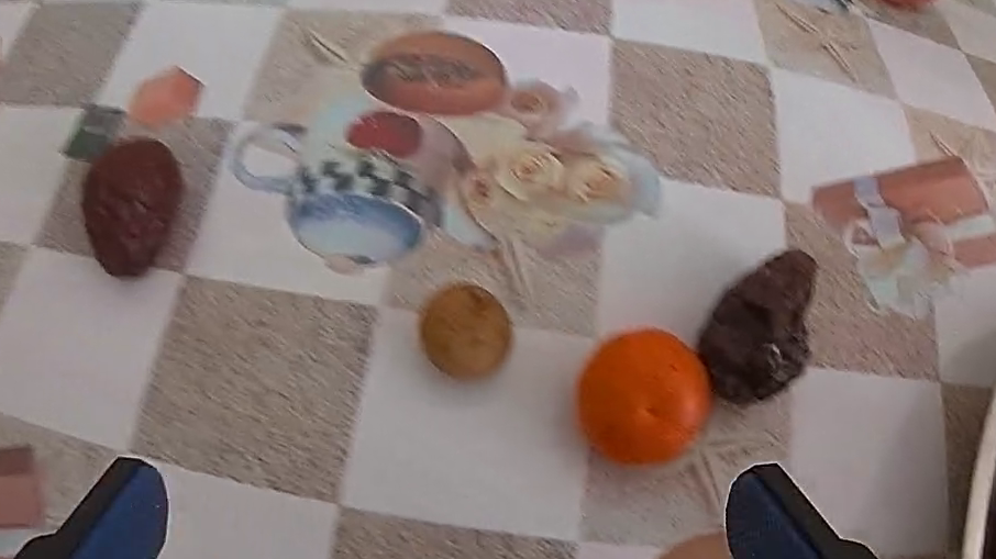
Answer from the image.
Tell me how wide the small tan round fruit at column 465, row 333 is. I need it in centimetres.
2.7 centimetres
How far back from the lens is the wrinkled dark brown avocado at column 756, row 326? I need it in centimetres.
16.9 centimetres
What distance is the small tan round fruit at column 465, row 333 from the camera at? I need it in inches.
7.1 inches
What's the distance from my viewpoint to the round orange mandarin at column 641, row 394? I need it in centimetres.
16.5 centimetres
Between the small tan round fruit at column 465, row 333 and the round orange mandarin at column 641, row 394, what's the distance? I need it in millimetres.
49 millimetres
